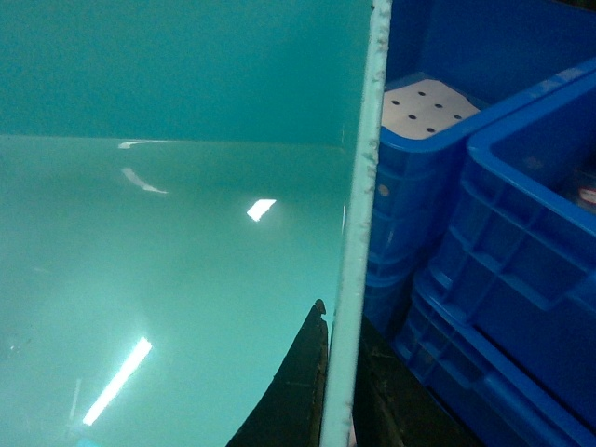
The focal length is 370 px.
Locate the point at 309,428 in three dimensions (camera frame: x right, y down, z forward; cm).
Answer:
(0.1, 3.3, 6.1)

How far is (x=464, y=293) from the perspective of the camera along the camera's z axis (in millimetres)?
325

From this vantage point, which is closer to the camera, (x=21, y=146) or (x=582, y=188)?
(x=21, y=146)

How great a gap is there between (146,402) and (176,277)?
5.2 centimetres

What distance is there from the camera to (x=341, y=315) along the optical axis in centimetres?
6.7

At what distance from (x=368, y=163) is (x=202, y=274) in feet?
0.372

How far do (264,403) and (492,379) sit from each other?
0.325 meters

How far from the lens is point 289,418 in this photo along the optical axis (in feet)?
0.206

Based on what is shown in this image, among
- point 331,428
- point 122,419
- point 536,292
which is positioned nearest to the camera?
point 331,428

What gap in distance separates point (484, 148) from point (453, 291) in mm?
139

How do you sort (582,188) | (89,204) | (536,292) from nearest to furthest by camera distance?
1. (89,204)
2. (536,292)
3. (582,188)

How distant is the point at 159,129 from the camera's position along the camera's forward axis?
0.600 feet

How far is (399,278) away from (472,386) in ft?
0.416

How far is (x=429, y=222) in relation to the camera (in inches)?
12.78

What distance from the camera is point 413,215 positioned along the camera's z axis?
0.306 m

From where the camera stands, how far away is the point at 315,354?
0.254ft

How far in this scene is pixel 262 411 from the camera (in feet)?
0.211

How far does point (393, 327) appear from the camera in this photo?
1.504ft

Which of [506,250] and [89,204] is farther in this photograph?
[506,250]

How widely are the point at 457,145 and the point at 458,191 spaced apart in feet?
0.135

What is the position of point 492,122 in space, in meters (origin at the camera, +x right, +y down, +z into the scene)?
(0.142, -0.082, 0.281)

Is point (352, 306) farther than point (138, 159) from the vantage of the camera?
No

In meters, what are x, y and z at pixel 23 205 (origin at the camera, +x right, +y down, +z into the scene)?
(-0.140, -0.013, 0.185)
